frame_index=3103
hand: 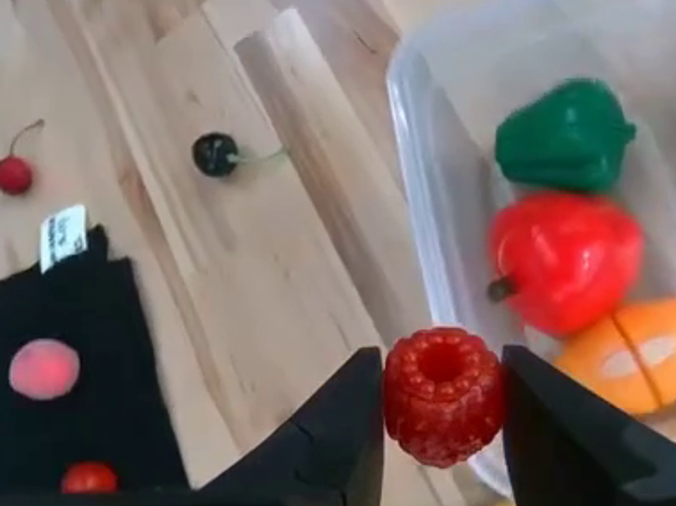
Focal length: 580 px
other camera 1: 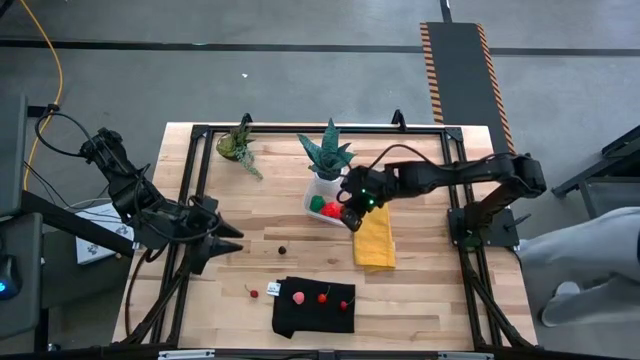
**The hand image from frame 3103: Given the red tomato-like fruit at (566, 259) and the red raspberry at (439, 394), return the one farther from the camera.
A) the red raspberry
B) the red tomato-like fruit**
B) the red tomato-like fruit

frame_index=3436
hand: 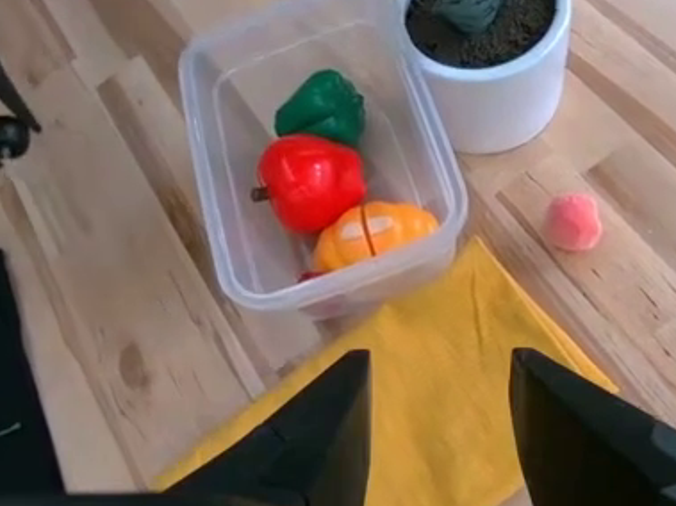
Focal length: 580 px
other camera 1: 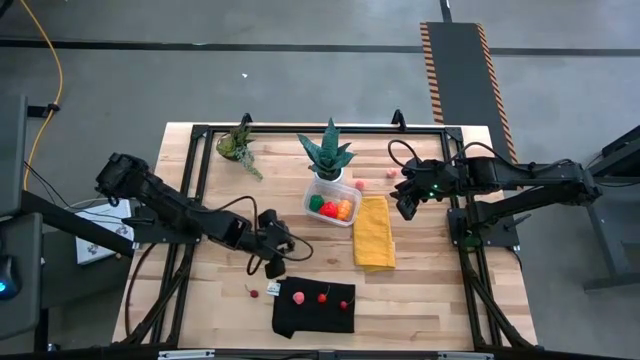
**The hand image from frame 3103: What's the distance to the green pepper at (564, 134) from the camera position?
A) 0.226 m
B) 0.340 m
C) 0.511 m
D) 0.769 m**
A) 0.226 m

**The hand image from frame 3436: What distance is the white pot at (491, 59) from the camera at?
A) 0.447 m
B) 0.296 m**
B) 0.296 m

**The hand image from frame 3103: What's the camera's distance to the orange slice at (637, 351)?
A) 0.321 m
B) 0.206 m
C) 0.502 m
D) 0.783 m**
B) 0.206 m

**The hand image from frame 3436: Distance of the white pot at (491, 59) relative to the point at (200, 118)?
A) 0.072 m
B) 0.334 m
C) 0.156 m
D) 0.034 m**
C) 0.156 m

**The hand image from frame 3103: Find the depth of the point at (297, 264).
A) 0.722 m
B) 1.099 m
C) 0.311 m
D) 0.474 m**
C) 0.311 m

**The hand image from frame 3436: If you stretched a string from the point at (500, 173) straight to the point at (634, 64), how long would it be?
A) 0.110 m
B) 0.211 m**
A) 0.110 m

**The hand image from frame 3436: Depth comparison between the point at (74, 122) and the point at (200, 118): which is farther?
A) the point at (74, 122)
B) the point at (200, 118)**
A) the point at (74, 122)

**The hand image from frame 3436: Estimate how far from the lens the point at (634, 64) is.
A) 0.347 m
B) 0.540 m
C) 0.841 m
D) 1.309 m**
A) 0.347 m

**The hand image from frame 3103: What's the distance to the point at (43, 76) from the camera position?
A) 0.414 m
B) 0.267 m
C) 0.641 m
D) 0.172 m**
A) 0.414 m

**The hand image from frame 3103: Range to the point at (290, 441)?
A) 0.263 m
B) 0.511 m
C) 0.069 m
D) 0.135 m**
C) 0.069 m

